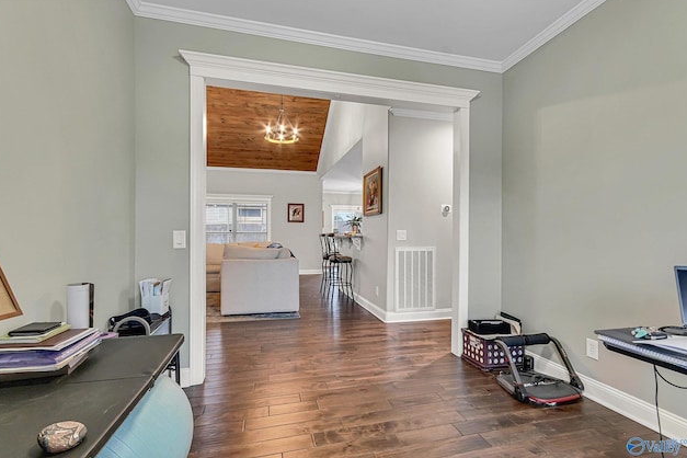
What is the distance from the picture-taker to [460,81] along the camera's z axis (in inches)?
122

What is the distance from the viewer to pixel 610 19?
7.21 feet

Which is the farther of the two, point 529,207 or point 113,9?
point 529,207

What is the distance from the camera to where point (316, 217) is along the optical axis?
9224mm

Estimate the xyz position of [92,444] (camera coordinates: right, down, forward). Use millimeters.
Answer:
(-516, 443, 691)

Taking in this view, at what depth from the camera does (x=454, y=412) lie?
2.16 metres

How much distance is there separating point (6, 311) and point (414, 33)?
9.70 ft

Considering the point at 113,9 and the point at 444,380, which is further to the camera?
the point at 444,380

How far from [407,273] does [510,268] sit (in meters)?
1.46

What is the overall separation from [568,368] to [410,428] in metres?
1.33

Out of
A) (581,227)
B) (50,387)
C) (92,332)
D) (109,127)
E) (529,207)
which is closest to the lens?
(50,387)

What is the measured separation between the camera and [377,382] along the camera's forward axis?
256 centimetres

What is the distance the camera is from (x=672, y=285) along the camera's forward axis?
1871mm

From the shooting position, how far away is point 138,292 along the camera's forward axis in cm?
245

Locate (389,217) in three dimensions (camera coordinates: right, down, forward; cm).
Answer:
(59, -15, 429)

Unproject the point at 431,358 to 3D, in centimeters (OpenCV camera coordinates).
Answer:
(80, 118, 306)

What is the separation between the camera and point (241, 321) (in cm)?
432

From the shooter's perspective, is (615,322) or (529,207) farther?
(529,207)

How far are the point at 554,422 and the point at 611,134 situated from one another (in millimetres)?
1856

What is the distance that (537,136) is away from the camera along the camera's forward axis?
9.08 ft

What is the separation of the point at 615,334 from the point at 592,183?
3.74 feet

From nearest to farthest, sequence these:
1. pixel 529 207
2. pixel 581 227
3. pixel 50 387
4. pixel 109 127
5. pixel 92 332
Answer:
pixel 50 387, pixel 92 332, pixel 109 127, pixel 581 227, pixel 529 207

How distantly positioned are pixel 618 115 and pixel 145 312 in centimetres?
326
